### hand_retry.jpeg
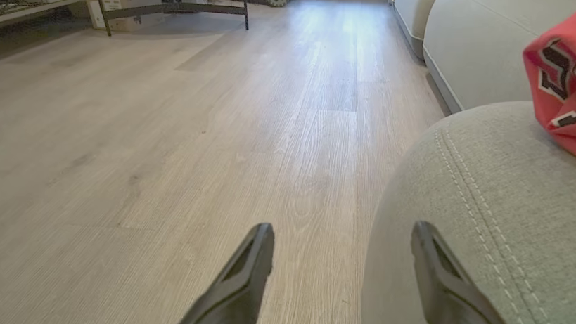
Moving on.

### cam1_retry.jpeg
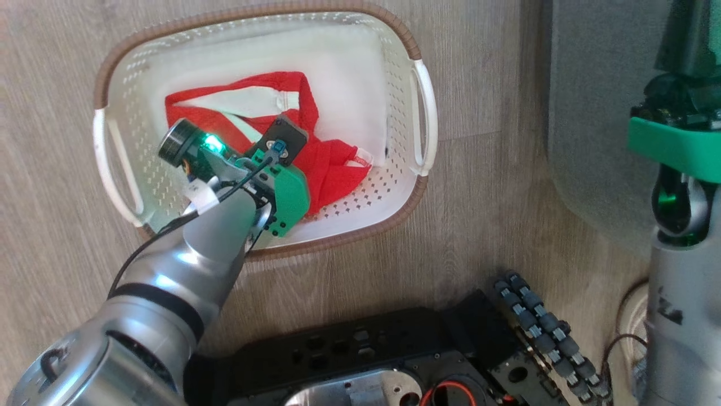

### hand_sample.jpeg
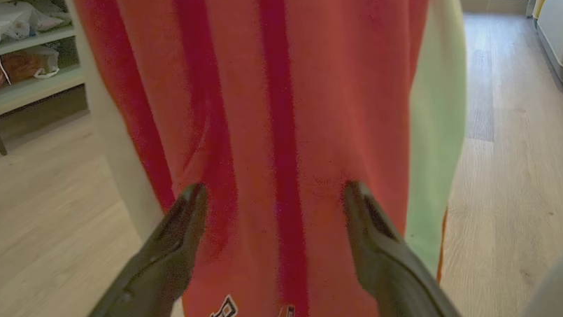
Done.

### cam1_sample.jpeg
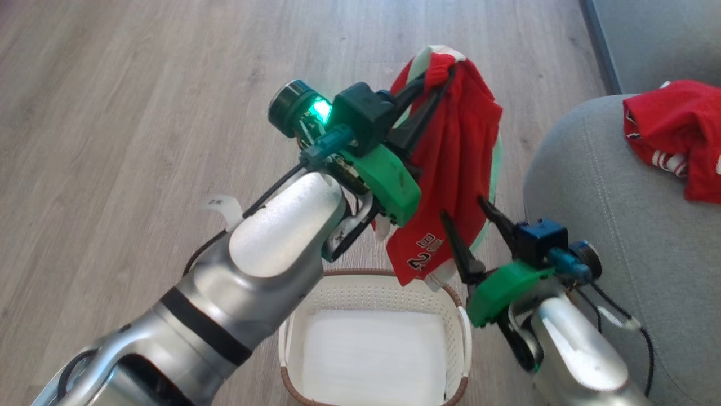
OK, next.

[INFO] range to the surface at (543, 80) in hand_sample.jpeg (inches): 63
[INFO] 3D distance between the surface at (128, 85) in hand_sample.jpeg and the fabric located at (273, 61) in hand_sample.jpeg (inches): 2
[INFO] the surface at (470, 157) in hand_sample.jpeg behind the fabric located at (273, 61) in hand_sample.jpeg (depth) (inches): 38
